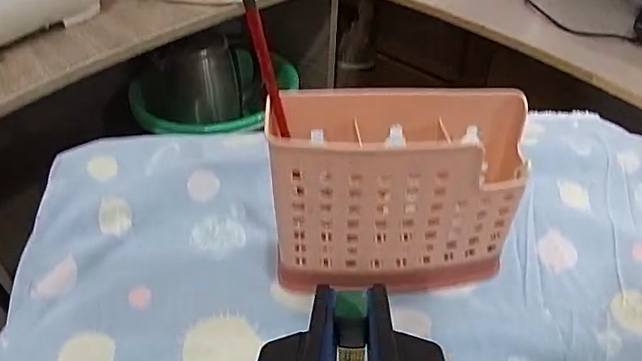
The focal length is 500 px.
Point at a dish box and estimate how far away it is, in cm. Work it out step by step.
Position in the image: (401, 188)
Edge pixels: (272, 190), (523, 188)
Size in pixels = √((523 - 272)² + (190 - 188)²) = 251 px
True size ≈ 17.7 cm
Depth = focal length × true size / size in pixels = 500 × 17.7 / 251 = 35.3 cm
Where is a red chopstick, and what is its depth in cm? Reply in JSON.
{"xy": [279, 116], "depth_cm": 34.9}
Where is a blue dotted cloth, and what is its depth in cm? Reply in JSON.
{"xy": [149, 299], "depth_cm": 37.0}
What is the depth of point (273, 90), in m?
0.339
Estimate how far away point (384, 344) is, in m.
0.093
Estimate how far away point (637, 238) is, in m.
0.433
